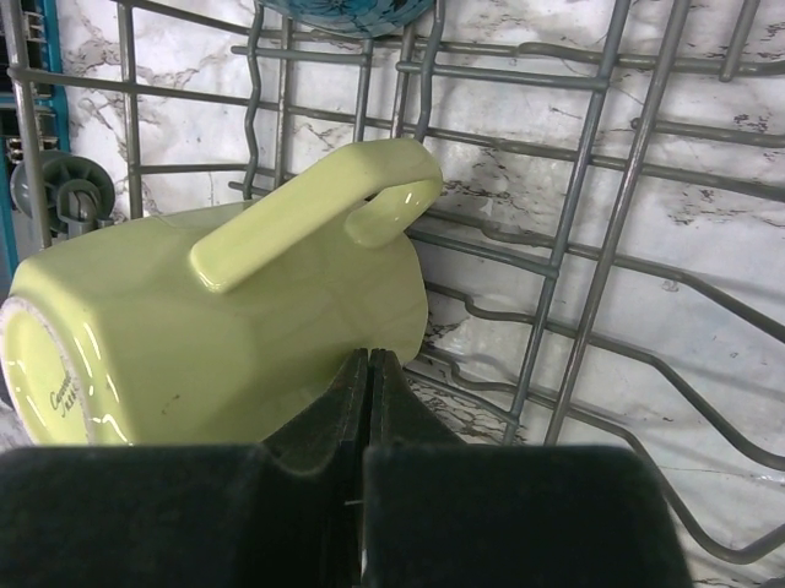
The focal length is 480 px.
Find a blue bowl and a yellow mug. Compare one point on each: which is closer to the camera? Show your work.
Blue bowl: at (361, 18), depth ~ 15.1 cm
Yellow mug: at (198, 325), depth ~ 11.1 cm
Depths: 11.1 < 15.1
Answer: yellow mug
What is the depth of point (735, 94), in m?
0.132
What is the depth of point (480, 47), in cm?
16.1
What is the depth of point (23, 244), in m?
0.295
